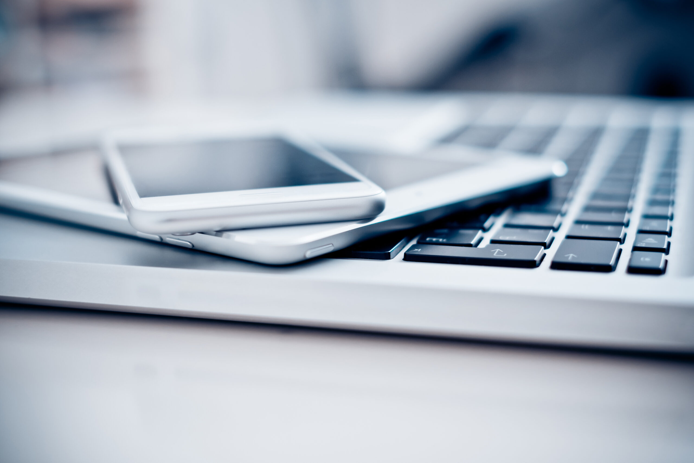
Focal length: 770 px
### whether the smartphone screen is farther from the viewer than the surface at [404, 305]
Yes

### Distance of the black keyboard key at [478, 254] from the lens? (Unit: cm) Round it.
18 cm

### Tell me the distance from the viewpoint to the white smartphone at [232, 179]. (Unit: cm) Round it.
20 cm

### From the camera, how far is the surface at [150, 213]? (Unit: cm) Round it.
17 cm

### If you stretched a string from the black keyboard key at [478, 254] straight to the smartphone screen at [225, 167], how long would it be? (Unit: cm) Round it.
8 cm

### Please tell me the depth of the surface at [9, 263] as seen from the camera. (Unit: cm) Round it.
18 cm

